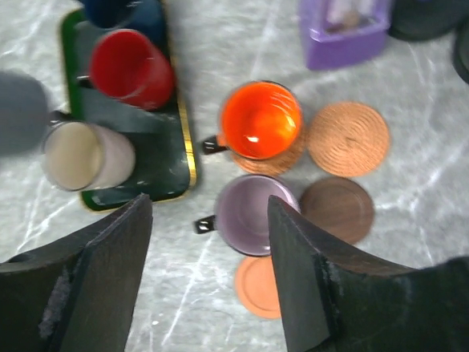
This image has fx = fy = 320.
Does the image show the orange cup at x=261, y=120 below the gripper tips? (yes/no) No.
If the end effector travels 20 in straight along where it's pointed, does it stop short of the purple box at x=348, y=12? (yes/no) no
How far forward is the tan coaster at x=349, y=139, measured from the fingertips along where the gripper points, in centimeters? About 19.8 cm, forward only.
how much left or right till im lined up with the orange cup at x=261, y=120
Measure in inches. Roughly 2.3 in to the right for the orange cup at x=261, y=120.
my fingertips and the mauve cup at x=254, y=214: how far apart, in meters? 0.274 m from the fingertips.
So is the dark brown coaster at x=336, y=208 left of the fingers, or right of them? From what I can see, right.
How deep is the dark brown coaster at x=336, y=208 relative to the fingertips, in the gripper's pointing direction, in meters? 0.130 m.
